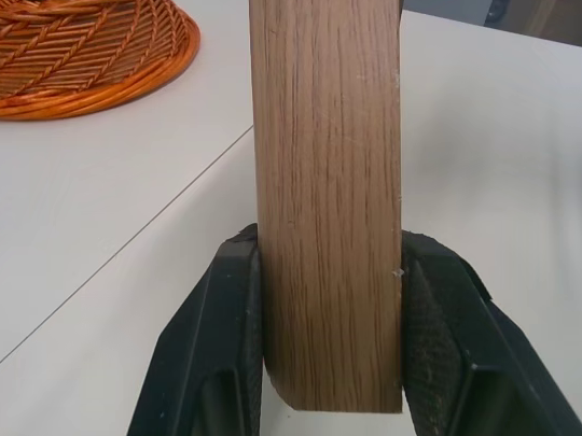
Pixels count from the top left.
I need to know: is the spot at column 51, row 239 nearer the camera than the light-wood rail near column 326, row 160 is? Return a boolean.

False

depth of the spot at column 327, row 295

3.3 in

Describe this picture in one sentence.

A long piece of brown wood is held between two dark gripper fingers above a white surface, with part of an orange-brown wicker item at the upper left.

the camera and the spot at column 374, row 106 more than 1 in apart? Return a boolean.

True

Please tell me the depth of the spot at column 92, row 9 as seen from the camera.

14.6 in

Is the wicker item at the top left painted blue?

No, the wicker item is orange-brown.

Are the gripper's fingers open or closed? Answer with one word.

Open

